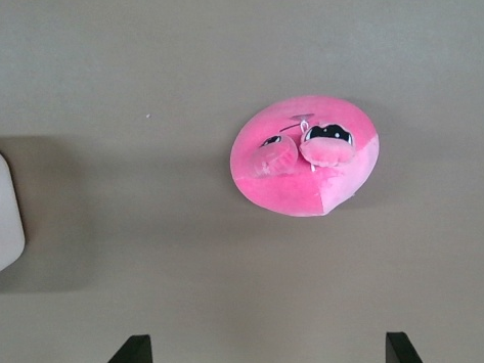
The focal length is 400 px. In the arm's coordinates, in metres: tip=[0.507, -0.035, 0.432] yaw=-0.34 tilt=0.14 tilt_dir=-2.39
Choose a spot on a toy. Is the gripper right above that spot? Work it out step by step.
Toy: at (308, 170)
Where the gripper would land: (300, 188)
Error right in the picture ≈ 0.009 m
Error up in the picture ≈ 0.023 m
Picture right, in the arm's axes = (cos(yaw), sin(yaw)) = (cos(-0.34), sin(-0.34)) = (0.943, -0.333)
Picture up, in the arm's axes = (-sin(yaw), cos(yaw)) = (0.333, 0.943)
Move = error right × picture right + error up × picture up = 0.009 × (0.943, -0.333) + 0.023 × (0.333, 0.943) = (0.016, 0.019) m
New position = tip + move = (0.507, -0.035) + (0.016, 0.019) = (0.523, -0.016) m
Length of the move = √(0.016² + 0.019²) = 0.025 m
Lined up (within 0.02 m)? 0.025 ≥ 0.02, so no
